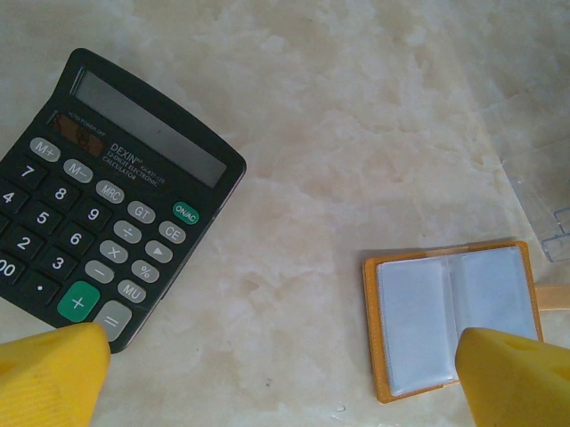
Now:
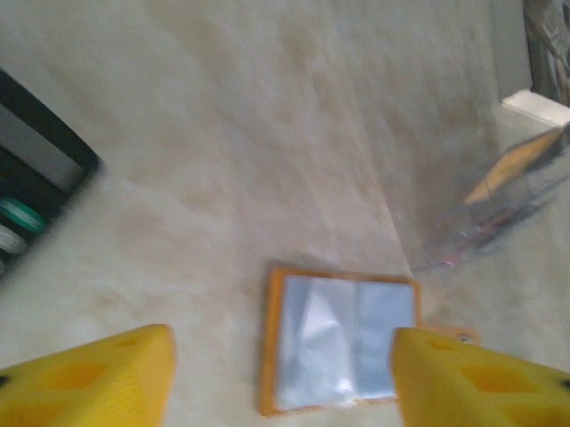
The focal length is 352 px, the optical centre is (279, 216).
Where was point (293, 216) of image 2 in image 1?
[409, 194]
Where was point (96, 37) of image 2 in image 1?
[217, 52]
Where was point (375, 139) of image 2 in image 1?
[486, 105]
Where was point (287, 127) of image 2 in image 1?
[394, 107]
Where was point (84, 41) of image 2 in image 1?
[208, 57]
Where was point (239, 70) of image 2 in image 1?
[342, 58]
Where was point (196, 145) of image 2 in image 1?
[312, 136]
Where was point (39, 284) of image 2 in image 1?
[200, 271]
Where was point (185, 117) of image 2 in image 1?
[299, 111]
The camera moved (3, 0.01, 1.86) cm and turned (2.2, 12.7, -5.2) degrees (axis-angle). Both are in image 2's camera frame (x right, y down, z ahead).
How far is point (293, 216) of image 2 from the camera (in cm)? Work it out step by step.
In image 1: (409, 194)
Lens distortion: small
Without the rotation = (409, 194) rotated by (-2.2, -12.7, 5.2) degrees = (327, 216)
Parallax in x = 327 - 293 = 34 px
Pixels from centre = 327 - 279 = 48 px
Depth = (focal length * move right - pixels from centre * move ahead) / parallax = (352 * 3 - 48 * 1.86) / 34 = (1056 - 89.28) / 34 = 966.72 / 34 = 28.4 cm
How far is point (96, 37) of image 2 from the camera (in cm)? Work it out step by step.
In image 1: (217, 52)
Lens distortion: small
Without the rotation = (217, 52) rotated by (-2.2, -12.7, 5.2) degrees = (150, 50)
Parallax in x = 150 - 96 = 54 px
Pixels from centre = 150 - 279 = -129 px
Depth = (focal length * move right - pixels from centre * move ahead) / parallax = (352 * 3 - (-129) * 1.86) / 54 = (1056 - (-239.94)) / 54 = 1295.94 / 54 = 24.0 cm
